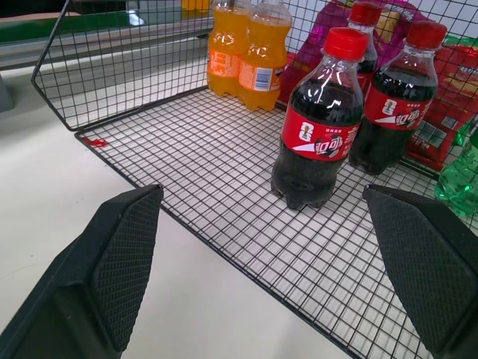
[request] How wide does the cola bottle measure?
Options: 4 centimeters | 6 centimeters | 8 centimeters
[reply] 6 centimeters
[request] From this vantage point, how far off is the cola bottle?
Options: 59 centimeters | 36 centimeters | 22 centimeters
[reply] 22 centimeters
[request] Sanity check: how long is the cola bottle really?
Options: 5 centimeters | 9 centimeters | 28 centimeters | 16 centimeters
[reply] 16 centimeters
